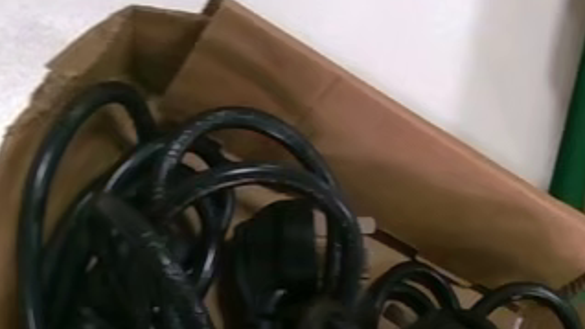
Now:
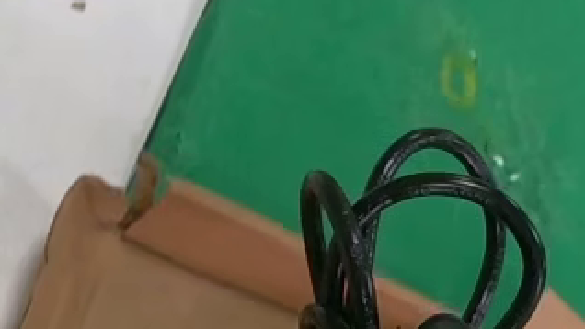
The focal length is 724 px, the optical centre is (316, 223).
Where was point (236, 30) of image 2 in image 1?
out of view
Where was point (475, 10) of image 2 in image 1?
out of view
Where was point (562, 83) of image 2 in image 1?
out of view
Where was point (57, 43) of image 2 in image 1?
out of view
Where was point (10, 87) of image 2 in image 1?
out of view
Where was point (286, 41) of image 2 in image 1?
out of view
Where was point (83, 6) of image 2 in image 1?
out of view
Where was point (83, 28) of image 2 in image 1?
out of view
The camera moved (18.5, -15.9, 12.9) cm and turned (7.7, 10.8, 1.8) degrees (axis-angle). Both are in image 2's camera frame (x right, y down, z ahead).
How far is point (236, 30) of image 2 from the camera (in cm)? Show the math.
In image 1: out of view, so can't triangulate
Depth ≈ 39.9 cm
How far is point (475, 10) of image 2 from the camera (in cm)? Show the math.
In image 1: out of view, so can't triangulate
Depth ≈ 53.7 cm
